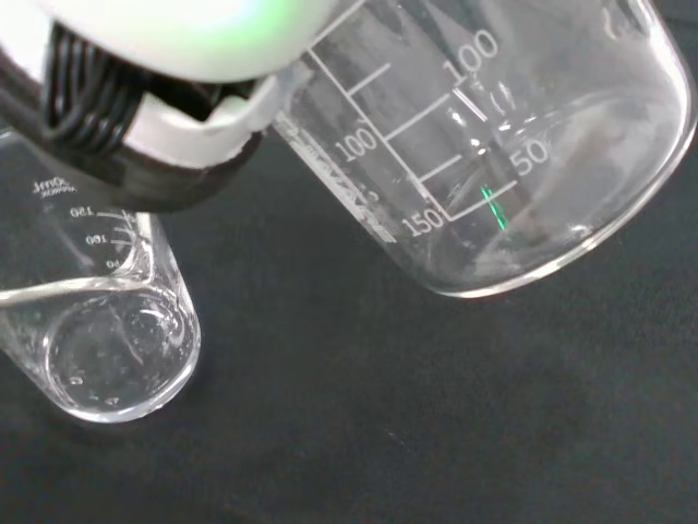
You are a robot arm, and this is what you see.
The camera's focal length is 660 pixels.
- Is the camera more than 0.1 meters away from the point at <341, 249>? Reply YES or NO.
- YES.
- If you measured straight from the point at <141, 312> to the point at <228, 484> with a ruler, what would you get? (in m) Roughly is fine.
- 0.08 meters.
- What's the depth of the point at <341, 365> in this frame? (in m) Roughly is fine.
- 0.28 meters.
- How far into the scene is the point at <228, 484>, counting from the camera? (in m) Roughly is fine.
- 0.25 meters.
